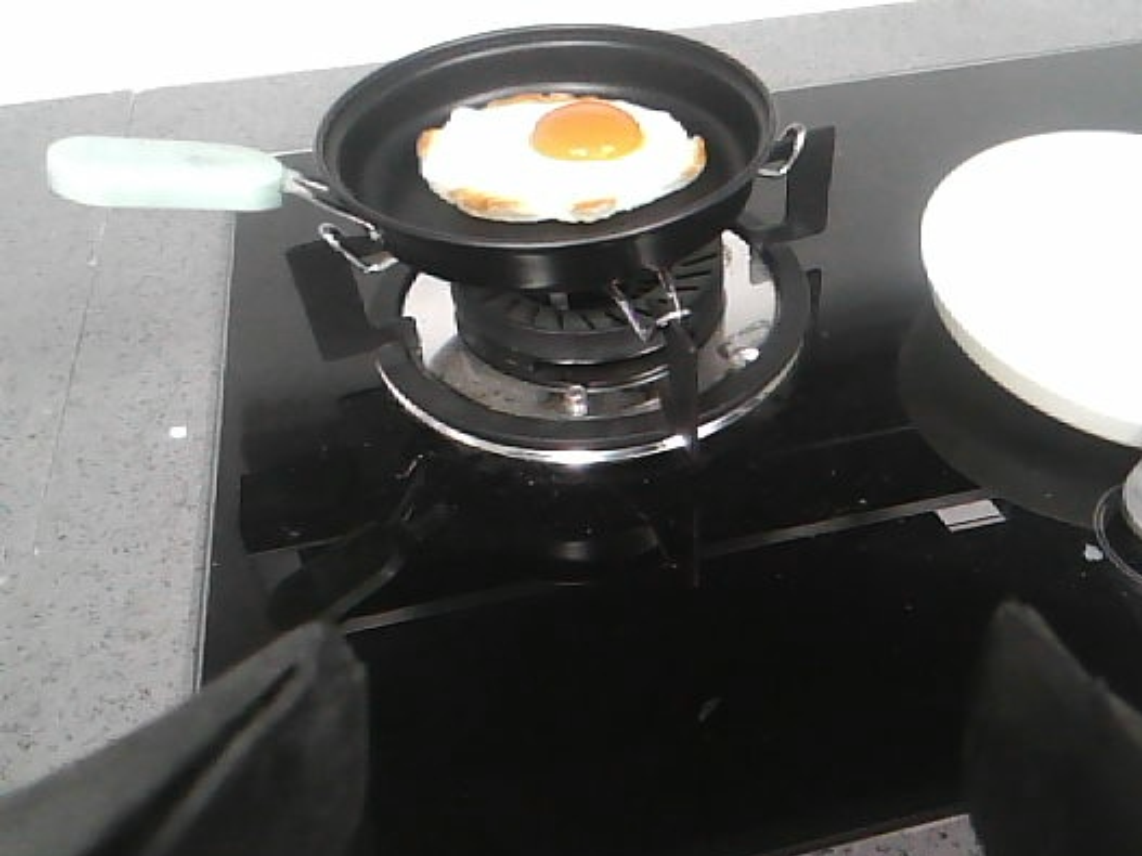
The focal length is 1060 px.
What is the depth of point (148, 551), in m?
0.36
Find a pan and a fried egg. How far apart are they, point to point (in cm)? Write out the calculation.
Pan: pixel (748, 146), depth ≈ 39.1 cm
Fried egg: pixel (531, 157), depth ≈ 39.6 cm
Gap across the image ≈ 8.0 cm
Depth gap = 39.6 − 39.1 = 0.5 cm
Straight-line distance = √(gap across the image² + depth gap²) = √(8.0² + 0.5²) = 8.0 cm
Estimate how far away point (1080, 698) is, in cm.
9.1
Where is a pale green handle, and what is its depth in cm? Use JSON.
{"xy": [98, 172], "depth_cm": 30.9}
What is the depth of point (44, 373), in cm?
42.7
